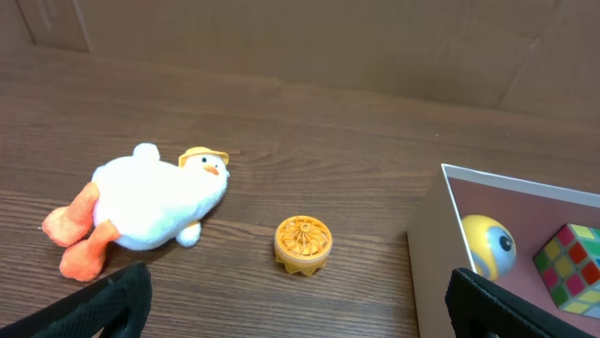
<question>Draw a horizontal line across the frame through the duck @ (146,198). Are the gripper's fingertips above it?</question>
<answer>No.</answer>
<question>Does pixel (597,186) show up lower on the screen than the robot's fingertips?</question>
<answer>No.</answer>
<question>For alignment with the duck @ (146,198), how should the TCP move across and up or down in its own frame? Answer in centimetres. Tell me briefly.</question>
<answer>Move 12 centimetres to the left and 5 centimetres down.</answer>
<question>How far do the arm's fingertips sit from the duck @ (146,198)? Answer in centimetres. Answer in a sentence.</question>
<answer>The distance from the fingertips to the duck @ (146,198) is 19 centimetres.</answer>
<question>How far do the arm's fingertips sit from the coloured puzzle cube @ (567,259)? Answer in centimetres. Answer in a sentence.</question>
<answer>The distance from the fingertips to the coloured puzzle cube @ (567,259) is 30 centimetres.</answer>
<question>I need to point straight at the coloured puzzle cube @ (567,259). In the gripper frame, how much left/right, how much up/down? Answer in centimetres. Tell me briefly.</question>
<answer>Move 24 centimetres to the right and 12 centimetres down.</answer>
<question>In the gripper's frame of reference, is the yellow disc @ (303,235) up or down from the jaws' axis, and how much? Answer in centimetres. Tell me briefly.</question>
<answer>Move the gripper 10 centimetres down.</answer>
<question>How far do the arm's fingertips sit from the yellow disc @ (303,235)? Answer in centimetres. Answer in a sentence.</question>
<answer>The distance from the fingertips to the yellow disc @ (303,235) is 18 centimetres.</answer>
